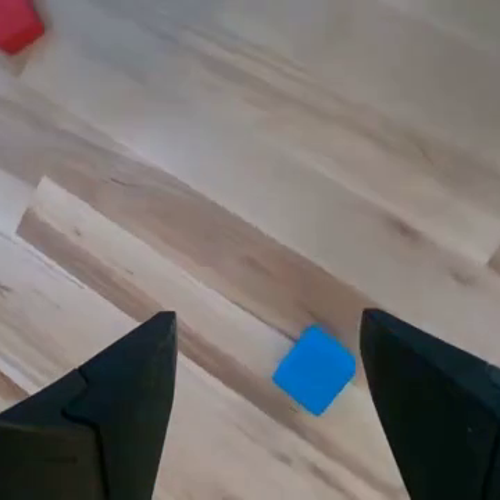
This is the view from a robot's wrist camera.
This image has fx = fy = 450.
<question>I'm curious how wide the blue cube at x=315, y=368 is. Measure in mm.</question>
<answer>30 mm or so.</answer>
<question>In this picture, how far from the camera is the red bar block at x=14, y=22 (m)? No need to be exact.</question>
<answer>Estimated at 0.28 m.</answer>
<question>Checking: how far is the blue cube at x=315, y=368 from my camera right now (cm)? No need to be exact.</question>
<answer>The blue cube at x=315, y=368 sits about 22 cm away.</answer>
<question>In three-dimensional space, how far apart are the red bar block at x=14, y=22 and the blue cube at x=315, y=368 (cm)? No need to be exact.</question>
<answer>The distance is about 27 cm.</answer>
